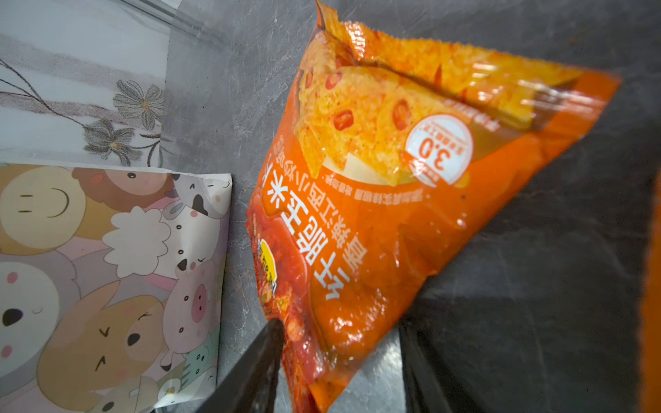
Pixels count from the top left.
Is the orange packet at (421,128) on the left or right of the gripper as seen in the photo?
Right.
